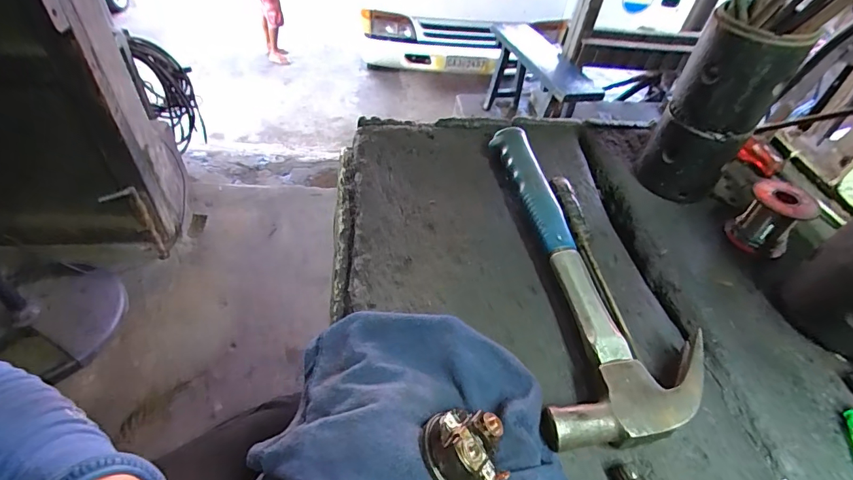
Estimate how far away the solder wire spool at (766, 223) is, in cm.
41.4
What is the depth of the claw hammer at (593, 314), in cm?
38.8
